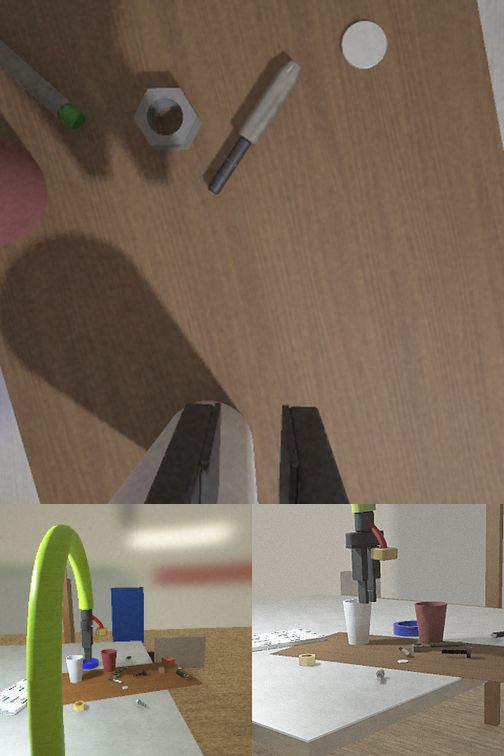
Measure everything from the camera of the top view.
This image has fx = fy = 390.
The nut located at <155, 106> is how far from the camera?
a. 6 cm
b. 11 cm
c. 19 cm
c
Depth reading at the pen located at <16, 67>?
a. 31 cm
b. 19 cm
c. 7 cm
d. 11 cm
b
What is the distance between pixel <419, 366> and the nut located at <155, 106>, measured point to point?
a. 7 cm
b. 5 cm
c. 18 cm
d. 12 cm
c
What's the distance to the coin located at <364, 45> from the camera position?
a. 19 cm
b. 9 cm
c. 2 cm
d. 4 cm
a
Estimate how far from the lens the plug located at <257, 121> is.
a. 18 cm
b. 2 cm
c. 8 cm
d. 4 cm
a
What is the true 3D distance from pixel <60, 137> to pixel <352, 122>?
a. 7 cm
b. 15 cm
b
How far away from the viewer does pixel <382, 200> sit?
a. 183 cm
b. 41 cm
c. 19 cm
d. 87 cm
c
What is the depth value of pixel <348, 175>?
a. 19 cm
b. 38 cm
a
